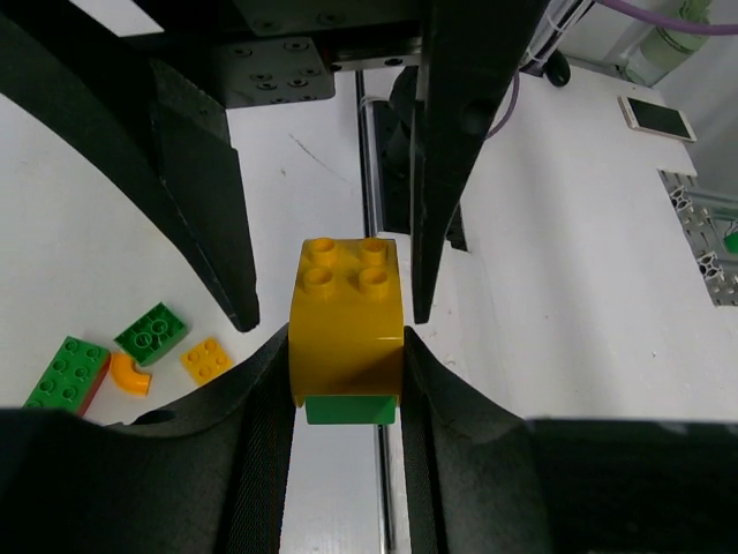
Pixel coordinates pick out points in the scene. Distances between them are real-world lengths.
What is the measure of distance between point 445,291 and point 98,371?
336 mm

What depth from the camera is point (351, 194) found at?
0.522 metres

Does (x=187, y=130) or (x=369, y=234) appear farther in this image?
(x=369, y=234)

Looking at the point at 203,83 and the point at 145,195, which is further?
the point at 203,83

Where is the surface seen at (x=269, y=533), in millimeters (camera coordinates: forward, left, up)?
(99, 22, -56)

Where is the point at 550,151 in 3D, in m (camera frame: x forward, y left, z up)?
(0.675, -0.275, 0.192)

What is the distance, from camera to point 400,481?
1.292ft

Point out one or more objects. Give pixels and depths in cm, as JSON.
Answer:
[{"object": "yellow half-disc lego", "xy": [346, 312], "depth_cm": 12.6}]

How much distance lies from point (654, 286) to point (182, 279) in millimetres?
598

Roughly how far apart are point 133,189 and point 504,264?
0.501 meters

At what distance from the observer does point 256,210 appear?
1.558 feet

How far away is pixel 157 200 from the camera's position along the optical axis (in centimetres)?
11.3

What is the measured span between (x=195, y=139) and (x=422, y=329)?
36.9cm

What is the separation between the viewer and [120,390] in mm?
362

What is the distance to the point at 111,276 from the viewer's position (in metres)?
0.400

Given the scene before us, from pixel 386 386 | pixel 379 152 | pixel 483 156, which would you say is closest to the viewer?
pixel 386 386

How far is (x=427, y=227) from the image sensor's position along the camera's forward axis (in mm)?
123

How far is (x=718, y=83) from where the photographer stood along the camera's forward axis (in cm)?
97.7
